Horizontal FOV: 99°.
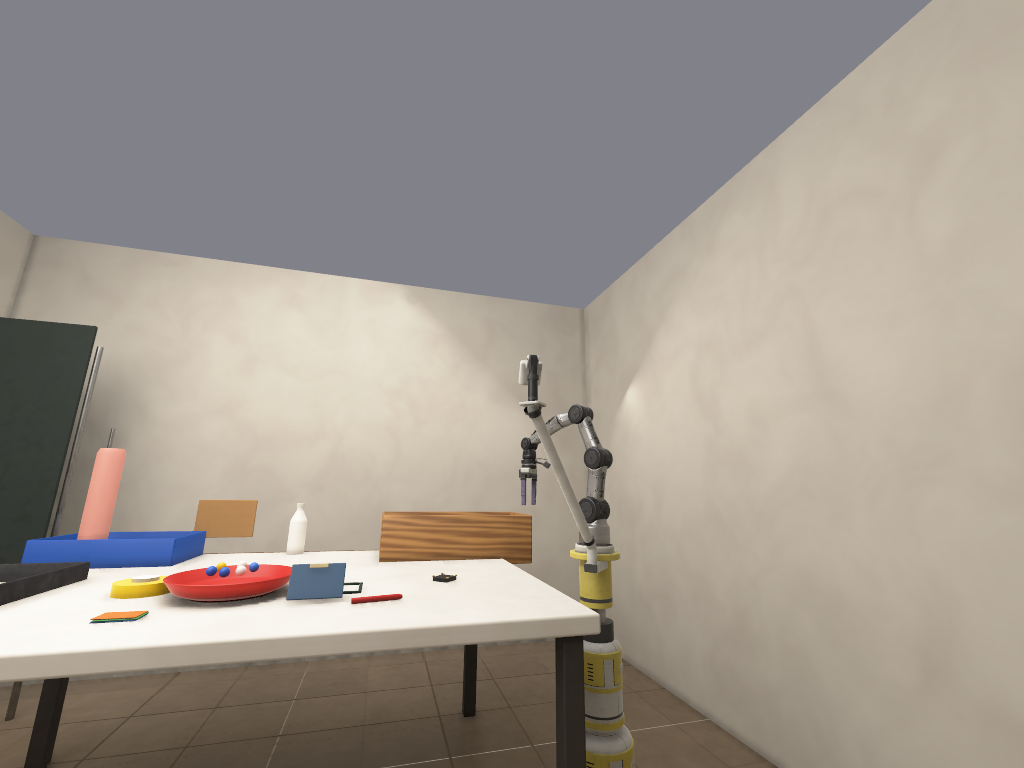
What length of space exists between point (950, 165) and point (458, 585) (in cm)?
207.3

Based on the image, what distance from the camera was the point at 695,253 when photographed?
2.557 metres

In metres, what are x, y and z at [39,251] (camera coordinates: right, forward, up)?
(-3.139, 2.927, 0.880)

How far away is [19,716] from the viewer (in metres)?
2.114

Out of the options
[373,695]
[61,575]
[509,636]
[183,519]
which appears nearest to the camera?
[509,636]

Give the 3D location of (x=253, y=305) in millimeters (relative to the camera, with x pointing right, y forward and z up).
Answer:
(-1892, 3226, 575)

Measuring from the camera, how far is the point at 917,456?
1.416m

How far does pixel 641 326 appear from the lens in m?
3.054

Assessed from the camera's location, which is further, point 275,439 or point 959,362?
point 275,439

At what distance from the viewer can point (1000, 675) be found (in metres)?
1.191

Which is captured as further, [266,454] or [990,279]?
[266,454]

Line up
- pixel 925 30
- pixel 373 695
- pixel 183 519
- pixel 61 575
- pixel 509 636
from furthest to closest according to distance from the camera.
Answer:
pixel 183 519, pixel 373 695, pixel 925 30, pixel 61 575, pixel 509 636

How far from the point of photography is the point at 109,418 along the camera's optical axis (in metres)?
2.830

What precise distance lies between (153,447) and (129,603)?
2.126 metres

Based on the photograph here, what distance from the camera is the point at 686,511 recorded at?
2.458 metres

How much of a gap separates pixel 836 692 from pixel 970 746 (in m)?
0.392

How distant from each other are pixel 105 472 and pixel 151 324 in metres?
1.697

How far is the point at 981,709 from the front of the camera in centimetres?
122.2

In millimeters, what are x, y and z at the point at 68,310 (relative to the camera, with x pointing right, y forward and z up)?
(-2917, 2899, 483)

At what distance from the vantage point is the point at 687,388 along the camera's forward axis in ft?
8.307

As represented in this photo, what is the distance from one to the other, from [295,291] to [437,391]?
1303 millimetres

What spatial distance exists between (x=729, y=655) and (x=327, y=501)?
2.561 m

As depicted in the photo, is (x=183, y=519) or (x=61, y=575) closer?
(x=61, y=575)
